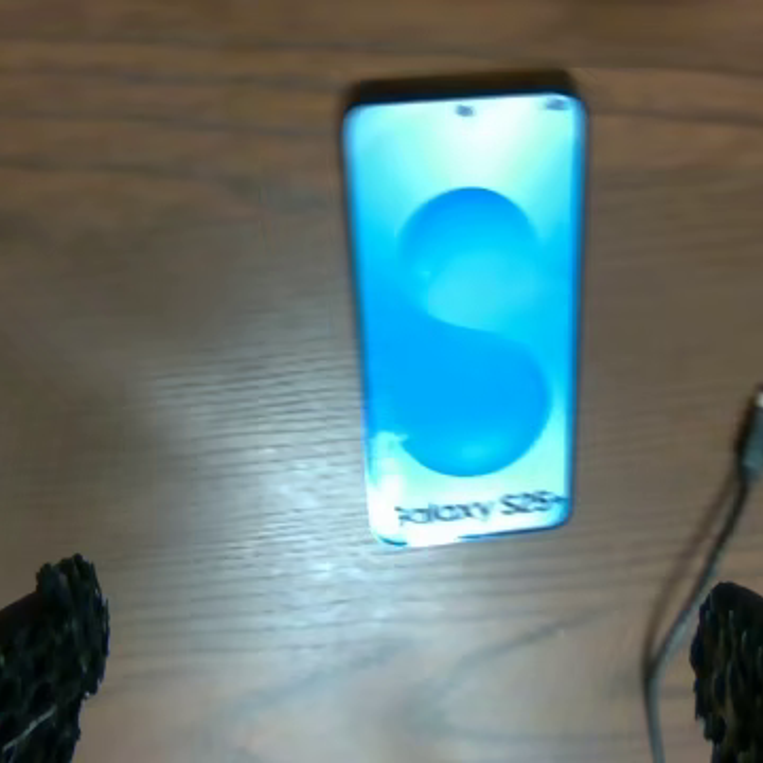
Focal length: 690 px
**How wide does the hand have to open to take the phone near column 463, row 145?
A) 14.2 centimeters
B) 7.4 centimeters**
B

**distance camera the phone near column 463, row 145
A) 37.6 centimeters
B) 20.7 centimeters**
B

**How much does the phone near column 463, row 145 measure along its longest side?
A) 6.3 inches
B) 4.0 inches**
A

